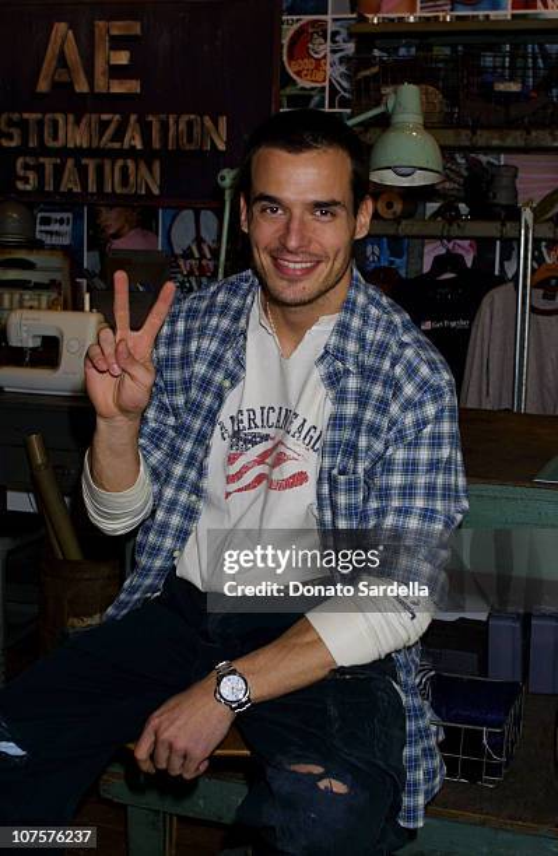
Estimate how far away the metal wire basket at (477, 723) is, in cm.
234.4
